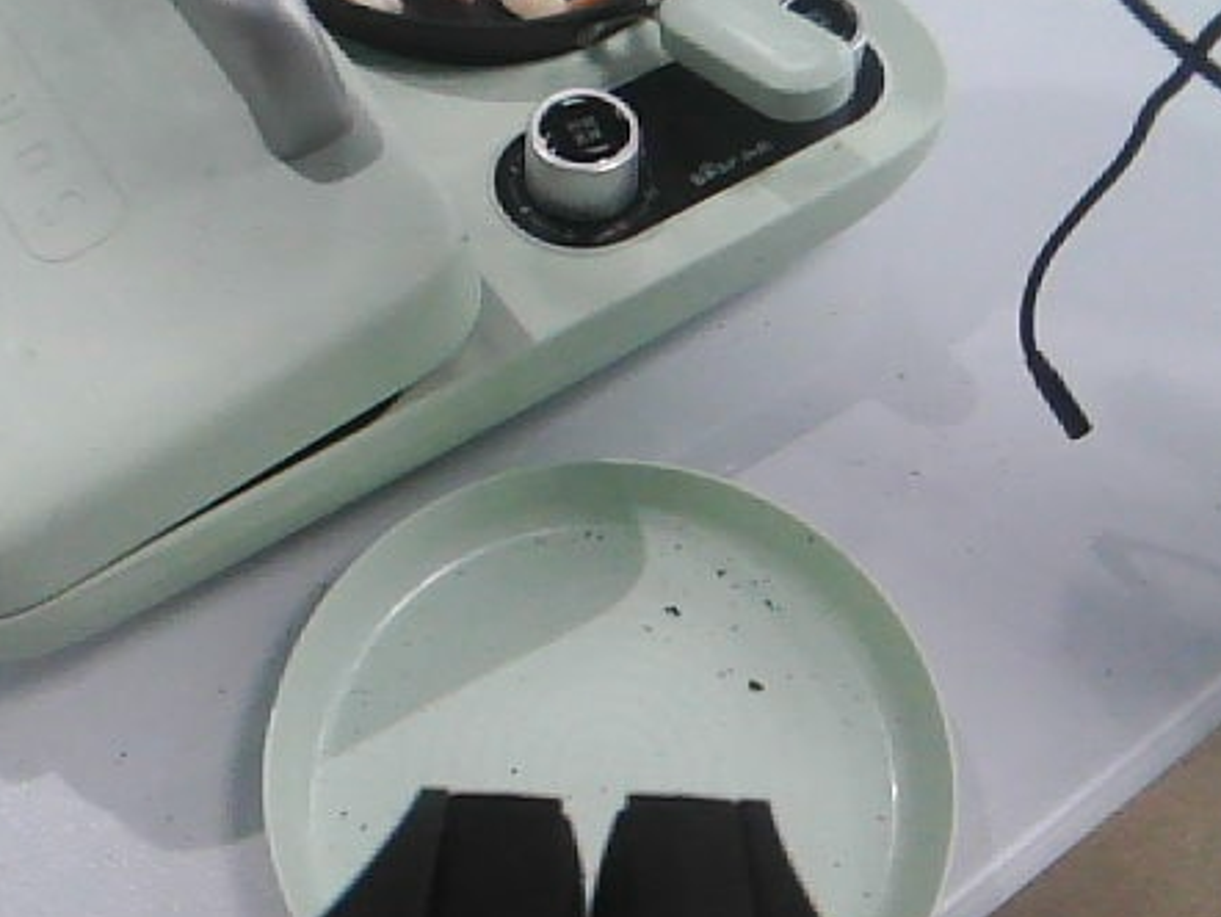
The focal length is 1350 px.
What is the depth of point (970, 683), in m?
0.400
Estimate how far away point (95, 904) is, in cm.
35.9
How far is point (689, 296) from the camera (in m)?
0.408
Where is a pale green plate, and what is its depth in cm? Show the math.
Position in the image: (584, 633)
Edge pixels: (286, 673), (950, 752)
Apparent size = √((950 - 286)² + (752 - 673)²) = 669 px
Physical size ≈ 18.3 cm
Distance from the camera = focal length · physical size / apparent size = 1350 · 18.3 / 669 = 36.9 cm
